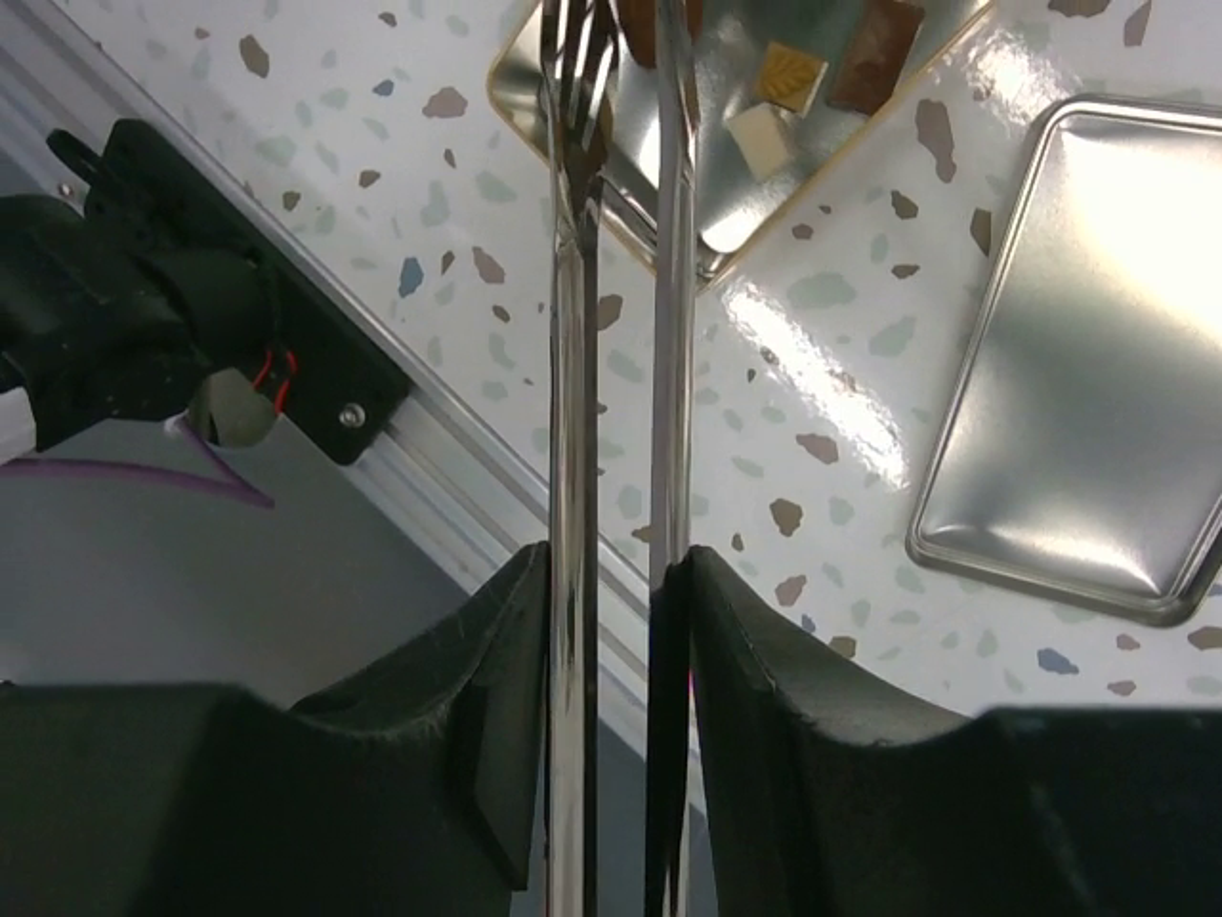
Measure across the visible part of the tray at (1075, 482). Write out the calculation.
True size ~ 19.5 cm
Edges: (1052, 596), (1181, 108)
Apparent size = sqrt((1181 - 1052)**2 + (596 - 108)**2) = 505 px
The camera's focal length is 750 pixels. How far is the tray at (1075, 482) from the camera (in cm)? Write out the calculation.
Depth = focal length * true size / apparent size = 750 * 19.5 / 505 = 29.0 cm
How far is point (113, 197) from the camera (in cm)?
38.8
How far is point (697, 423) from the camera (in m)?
0.354
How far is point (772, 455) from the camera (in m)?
0.349
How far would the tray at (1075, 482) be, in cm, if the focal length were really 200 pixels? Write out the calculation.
Depth = focal length * true size / apparent size = 200 * 19.5 / 505 = 7.7 cm
